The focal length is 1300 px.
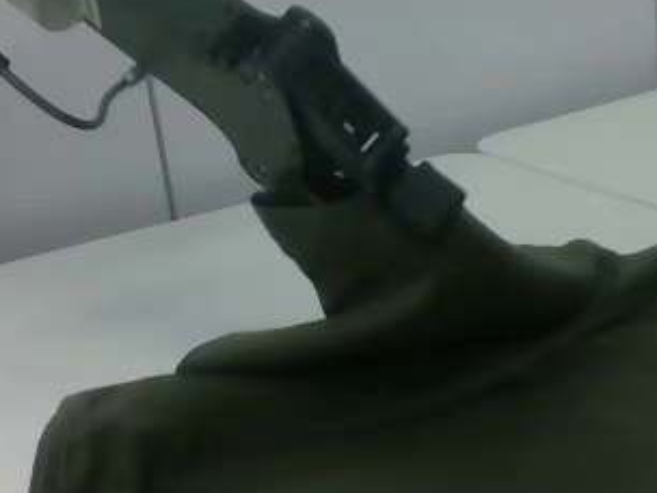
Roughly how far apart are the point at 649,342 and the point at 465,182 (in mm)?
291

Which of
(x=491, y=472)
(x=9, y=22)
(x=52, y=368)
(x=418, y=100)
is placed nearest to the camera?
(x=491, y=472)

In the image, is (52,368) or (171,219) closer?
(52,368)

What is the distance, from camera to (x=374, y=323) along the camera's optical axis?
0.510 m

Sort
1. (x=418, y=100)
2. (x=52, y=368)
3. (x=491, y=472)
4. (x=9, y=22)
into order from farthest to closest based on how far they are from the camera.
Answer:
1. (x=418, y=100)
2. (x=9, y=22)
3. (x=52, y=368)
4. (x=491, y=472)

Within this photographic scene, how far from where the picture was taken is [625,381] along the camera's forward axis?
49.5 cm

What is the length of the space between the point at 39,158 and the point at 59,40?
0.243 ft

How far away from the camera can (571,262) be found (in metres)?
0.557

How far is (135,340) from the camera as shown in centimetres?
62.3

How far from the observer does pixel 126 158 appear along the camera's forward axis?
828 mm

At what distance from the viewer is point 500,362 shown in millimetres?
518

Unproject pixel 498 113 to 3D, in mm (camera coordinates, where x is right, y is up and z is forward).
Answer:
(120, 94, 921)

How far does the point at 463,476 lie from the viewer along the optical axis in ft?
1.462

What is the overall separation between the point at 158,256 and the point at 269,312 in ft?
0.420

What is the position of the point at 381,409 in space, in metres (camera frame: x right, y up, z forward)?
(0.020, -0.062, 0.496)

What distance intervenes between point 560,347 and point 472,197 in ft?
0.828

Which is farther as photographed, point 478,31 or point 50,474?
point 478,31

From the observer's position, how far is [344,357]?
51.5 centimetres

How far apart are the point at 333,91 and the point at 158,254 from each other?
315mm

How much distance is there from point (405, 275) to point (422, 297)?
0.011 metres

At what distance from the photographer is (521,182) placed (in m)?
0.783

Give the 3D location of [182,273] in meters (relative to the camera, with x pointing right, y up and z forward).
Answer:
(-0.078, -0.014, 0.706)
